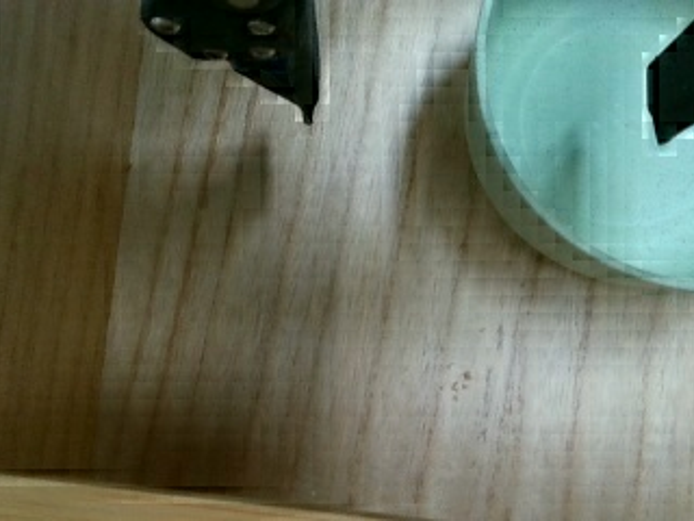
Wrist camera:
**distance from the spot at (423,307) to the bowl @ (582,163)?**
Around 6.9 centimeters.

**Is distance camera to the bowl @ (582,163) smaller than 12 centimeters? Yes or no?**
No.

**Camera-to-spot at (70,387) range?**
19.0 centimeters, roughly.

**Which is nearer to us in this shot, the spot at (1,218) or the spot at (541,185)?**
The spot at (1,218) is in front.

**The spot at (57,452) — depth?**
Its depth is about 18.5 centimeters.

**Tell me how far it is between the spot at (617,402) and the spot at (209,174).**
~14.9 centimeters

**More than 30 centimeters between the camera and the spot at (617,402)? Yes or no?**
No.

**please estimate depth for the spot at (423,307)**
Estimated at 21.5 centimeters.

